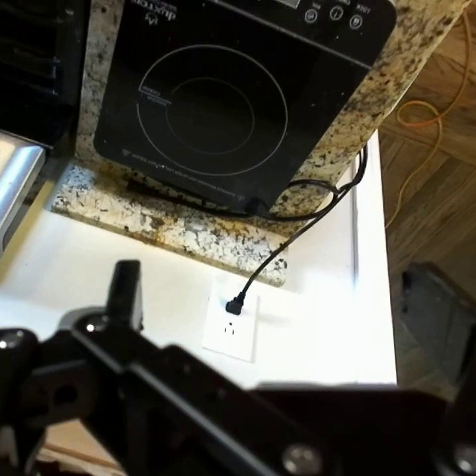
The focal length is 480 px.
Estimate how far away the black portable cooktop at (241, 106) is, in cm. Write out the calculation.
True size ≈ 31.9 cm
Endpoints: (102, 106), (343, 106)
Size in pixels = 343 - 102 = 241 px
Depth = focal length × true size / size in pixels = 480 × 31.9 / 241 = 63.5 cm
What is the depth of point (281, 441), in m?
0.072
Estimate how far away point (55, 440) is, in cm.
30.9
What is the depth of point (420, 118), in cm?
168.0
